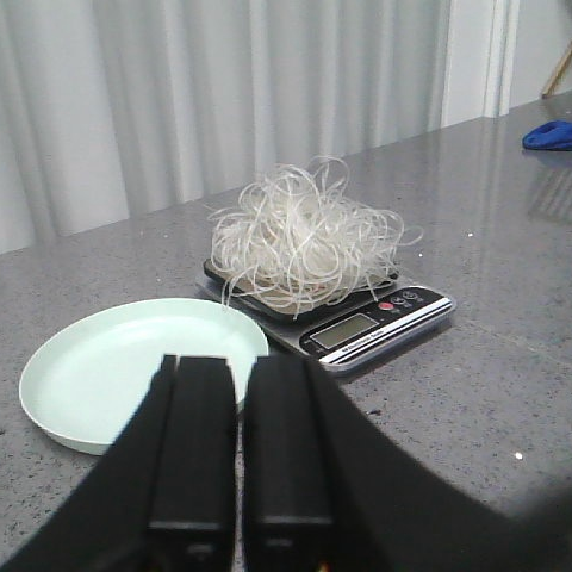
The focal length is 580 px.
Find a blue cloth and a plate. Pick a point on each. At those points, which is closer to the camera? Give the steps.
Blue cloth: pixel (555, 136), depth ~ 92.2 cm
Plate: pixel (84, 381), depth ~ 44.9 cm
Depths: 44.9 < 92.2
Answer: plate
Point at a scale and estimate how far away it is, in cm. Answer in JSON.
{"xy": [352, 333], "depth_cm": 44.8}
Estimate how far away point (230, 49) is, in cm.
84.4
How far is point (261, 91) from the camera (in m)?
0.876
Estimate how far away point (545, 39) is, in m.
1.222
